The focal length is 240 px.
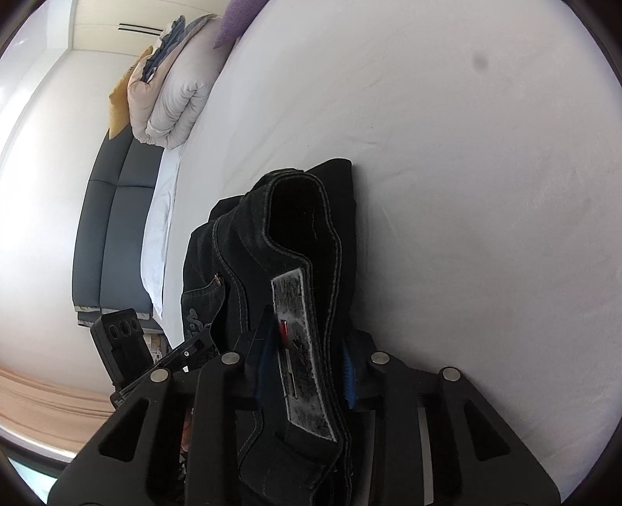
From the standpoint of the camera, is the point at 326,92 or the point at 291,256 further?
the point at 326,92

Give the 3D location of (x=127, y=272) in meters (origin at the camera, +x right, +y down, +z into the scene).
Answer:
(-1.317, 0.103, 1.422)

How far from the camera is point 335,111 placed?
128 millimetres

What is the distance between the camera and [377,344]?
94 millimetres

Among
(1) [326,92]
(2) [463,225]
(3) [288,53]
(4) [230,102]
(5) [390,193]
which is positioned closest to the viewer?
(2) [463,225]

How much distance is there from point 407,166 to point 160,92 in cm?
102.4

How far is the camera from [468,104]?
0.066 m

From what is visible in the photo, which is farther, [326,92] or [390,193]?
[326,92]

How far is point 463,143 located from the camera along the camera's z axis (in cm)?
6.9

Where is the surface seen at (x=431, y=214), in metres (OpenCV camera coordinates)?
(0.046, -0.016, 0.081)

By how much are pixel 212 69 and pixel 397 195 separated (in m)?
0.932

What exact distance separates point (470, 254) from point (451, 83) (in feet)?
0.243

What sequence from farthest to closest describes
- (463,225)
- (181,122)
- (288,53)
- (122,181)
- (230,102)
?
(122,181), (181,122), (230,102), (288,53), (463,225)

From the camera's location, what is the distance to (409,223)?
0.290 feet

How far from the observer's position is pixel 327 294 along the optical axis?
0.100 m

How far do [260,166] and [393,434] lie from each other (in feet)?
0.679

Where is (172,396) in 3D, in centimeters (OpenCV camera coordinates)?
(-4.4, 4.5, 6.1)

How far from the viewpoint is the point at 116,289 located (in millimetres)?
1368

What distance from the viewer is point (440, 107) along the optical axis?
2.99 inches

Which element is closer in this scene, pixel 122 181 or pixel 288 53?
pixel 288 53

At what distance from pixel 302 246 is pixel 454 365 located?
8.0cm

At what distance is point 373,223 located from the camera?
10.3 cm

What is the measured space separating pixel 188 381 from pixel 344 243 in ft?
0.278
